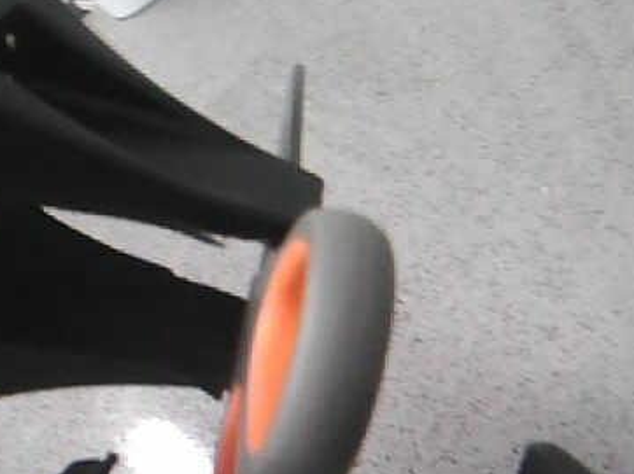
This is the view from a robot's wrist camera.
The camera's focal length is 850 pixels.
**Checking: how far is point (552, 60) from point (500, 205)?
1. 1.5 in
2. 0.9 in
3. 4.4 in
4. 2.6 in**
3

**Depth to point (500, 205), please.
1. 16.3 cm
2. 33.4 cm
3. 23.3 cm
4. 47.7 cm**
4

